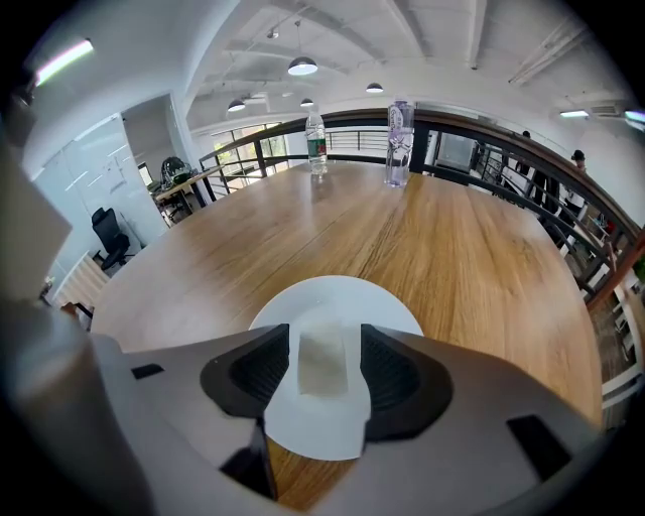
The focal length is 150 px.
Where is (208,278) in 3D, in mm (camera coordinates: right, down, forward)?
(-163, 35, 183)

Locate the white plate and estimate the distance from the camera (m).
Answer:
[338,297], 0.132 m

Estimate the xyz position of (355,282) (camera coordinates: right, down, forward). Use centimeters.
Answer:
(2.9, 2.6, 13.7)

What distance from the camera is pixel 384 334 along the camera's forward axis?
0.072 meters

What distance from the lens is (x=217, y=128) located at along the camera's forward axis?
317.9cm

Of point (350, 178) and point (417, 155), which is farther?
point (417, 155)

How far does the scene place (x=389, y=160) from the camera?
1.087 ft

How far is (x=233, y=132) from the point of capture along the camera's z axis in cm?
360.6

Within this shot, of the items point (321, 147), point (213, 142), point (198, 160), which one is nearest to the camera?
point (321, 147)

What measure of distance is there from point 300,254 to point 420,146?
0.683 metres

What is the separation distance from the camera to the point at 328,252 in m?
0.194

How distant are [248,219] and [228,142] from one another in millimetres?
5625

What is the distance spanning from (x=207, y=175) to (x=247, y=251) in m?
1.819

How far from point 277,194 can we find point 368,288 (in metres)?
0.355

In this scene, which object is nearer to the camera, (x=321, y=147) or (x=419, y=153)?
(x=321, y=147)

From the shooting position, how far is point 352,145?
4.804 metres

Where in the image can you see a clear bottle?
(400, 130)

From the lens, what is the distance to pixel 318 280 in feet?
0.472

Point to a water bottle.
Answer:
(314, 144)

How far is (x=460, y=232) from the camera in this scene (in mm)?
194
